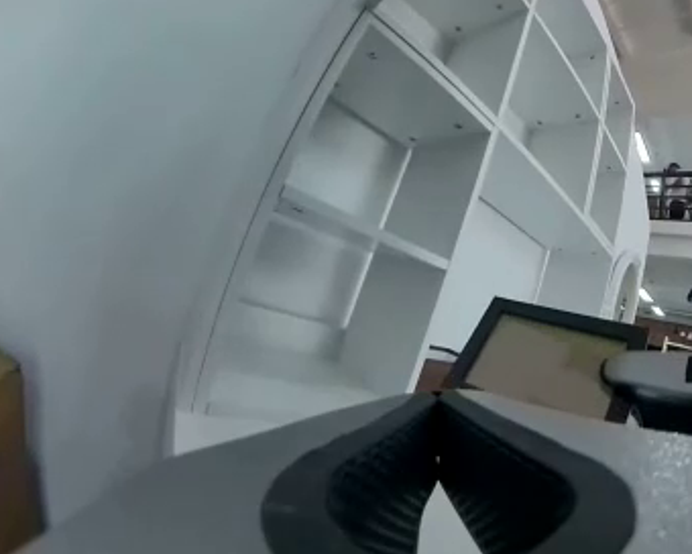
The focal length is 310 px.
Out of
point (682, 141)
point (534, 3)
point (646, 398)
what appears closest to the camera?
point (646, 398)

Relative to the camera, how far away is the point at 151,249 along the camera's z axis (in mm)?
489

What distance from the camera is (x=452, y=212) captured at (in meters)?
0.457

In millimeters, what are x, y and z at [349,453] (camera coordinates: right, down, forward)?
(-1, 44, 74)

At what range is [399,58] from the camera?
354 mm

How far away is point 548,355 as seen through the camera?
21.2 centimetres

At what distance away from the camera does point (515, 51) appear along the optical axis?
0.424 metres

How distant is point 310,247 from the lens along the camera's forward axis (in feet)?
1.955

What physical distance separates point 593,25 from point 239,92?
100.5 cm

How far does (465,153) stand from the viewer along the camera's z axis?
47.0 centimetres

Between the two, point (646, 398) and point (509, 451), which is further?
point (646, 398)

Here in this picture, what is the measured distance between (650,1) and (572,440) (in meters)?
4.837

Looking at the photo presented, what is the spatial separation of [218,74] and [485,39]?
552 mm

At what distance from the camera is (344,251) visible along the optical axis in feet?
2.052

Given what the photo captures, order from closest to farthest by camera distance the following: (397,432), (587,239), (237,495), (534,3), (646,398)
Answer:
(237,495) → (397,432) → (646,398) → (534,3) → (587,239)

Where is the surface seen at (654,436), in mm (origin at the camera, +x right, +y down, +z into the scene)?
(76, 46, 51)

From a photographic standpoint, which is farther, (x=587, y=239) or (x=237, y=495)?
(x=587, y=239)

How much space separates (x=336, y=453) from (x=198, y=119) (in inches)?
22.01

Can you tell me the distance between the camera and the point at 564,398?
0.183m

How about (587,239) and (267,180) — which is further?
(587,239)

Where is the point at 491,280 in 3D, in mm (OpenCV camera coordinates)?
(424, 15, 836)

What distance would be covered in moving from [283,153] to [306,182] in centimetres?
26.7

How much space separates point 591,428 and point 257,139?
1.904 ft
